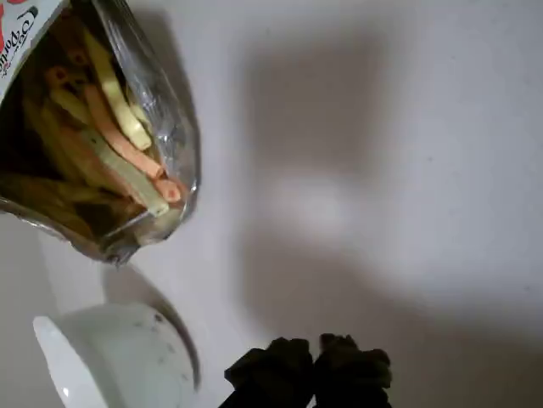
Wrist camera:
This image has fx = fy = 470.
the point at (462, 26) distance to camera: 11 cm
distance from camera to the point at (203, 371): 26 cm
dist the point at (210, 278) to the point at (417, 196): 12 cm
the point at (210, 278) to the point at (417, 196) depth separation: 8 cm
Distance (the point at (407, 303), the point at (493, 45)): 9 cm
